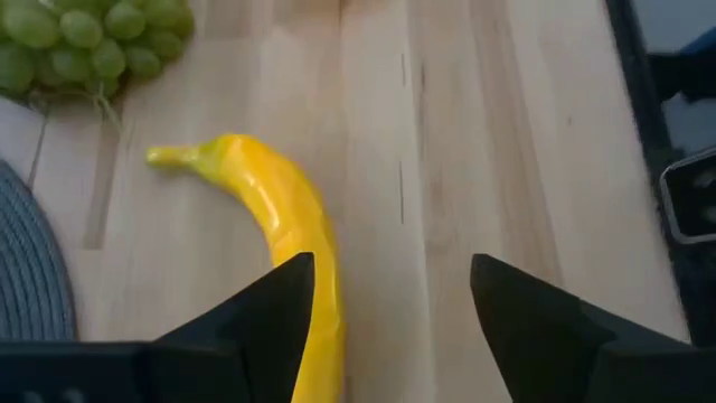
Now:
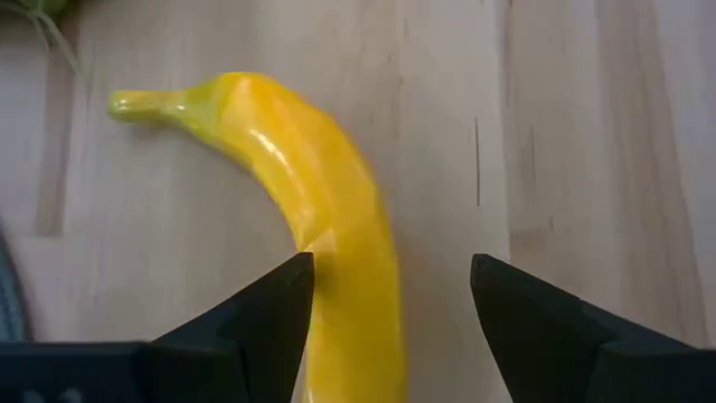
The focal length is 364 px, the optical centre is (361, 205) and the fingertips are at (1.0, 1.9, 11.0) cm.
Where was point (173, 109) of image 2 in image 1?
[189, 158]
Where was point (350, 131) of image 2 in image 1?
[311, 172]
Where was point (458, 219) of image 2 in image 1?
[388, 235]
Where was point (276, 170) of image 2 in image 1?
[259, 201]
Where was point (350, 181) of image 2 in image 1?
[306, 205]
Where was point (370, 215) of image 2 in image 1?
[320, 228]
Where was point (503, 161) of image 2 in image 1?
[420, 192]
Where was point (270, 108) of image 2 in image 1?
[255, 158]
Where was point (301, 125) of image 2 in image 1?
[277, 170]
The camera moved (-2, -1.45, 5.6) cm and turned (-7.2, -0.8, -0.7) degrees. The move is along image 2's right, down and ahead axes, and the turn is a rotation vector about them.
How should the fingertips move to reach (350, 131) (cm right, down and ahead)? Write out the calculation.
Match in image 1: (311, 172)
Lens distortion: small
Without the rotation = (311, 172) rotated by (7.2, 0.8, 0.7) degrees = (316, 125)
Shift in x = 316 - 350 = -34 px
Pixels from centre = 316 - 361 = -45 px
Depth = (focal length · move right - pixels from centre · move ahead) / shift = (364 · (-2) - (-45) · 5.6) / (-34) = (-728 - (-252)) / (-34) = -476 / (-34) = 14.0 cm
Right of the camera = (x - centre x) · depth / focal length = (350 - 361) · 14.0 / 364 = -0.4 cm
Down from the camera = (y - centre y) · depth / focal length = (131 - 205) · 14.0 / 364 = -2.8 cm
Offset = (right, down, depth) - fingertips = (-0.4, -2.8, 14.0) - (1.0, 1.9, 11.0) = (-1.4, -4.7, 3.0) cm
Between the fingers? no
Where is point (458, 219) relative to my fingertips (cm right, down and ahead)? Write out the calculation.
Match in image 1: (388, 235)
Lens distortion: small
Without the rotation = (388, 235) rotated by (7.2, 0.8, 0.7) degrees = (393, 190)
Shift in x = 393 - 458 = -65 px
Pixels from centre = 393 - 361 = 32 px
Depth = (focal length · move right - pixels from centre · move ahead) / shift = (364 · (-2) - 32 · 5.6) / (-65) = (-728 - 179.2) / (-65) = -907.2 / (-65) = 14.0 cm
Right of the camera = (x - centre x) · depth / focal length = (458 - 361) · 14.0 / 364 = 3.7 cm
Down from the camera = (y - centre y) · depth / focal length = (219 - 205) · 14.0 / 364 = 0.5 cm
Offset = (right, down, depth) - fingertips = (3.7, 0.5, 14.0) - (1.0, 1.9, 11.0) = (2.7, -1.4, 3.0) cm
Between the fingers? no
